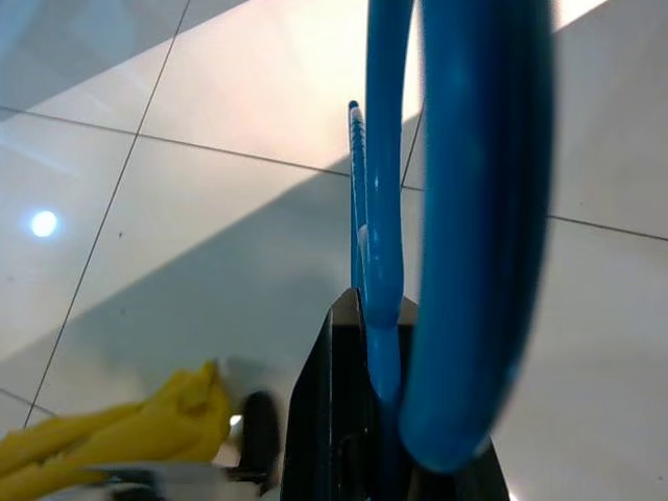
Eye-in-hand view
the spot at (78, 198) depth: 94.2cm
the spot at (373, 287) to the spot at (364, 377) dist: 1.5cm
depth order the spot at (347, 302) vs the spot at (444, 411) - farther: the spot at (347, 302)
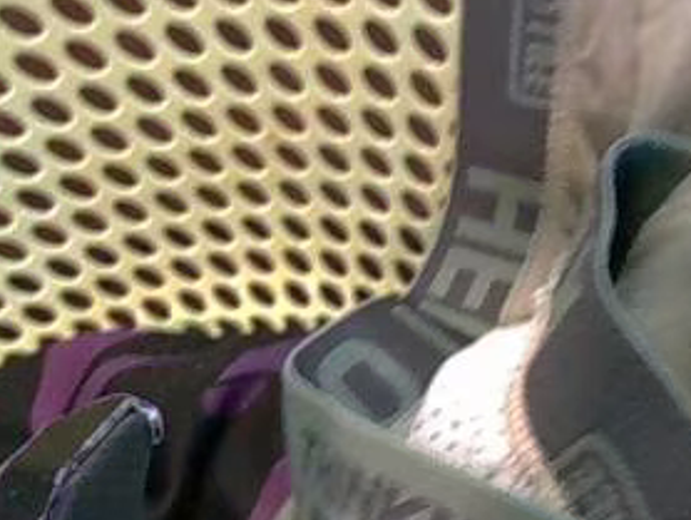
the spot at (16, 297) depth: 28.2cm
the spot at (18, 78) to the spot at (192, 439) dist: 10.1cm
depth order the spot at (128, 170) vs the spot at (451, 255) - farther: the spot at (128, 170)
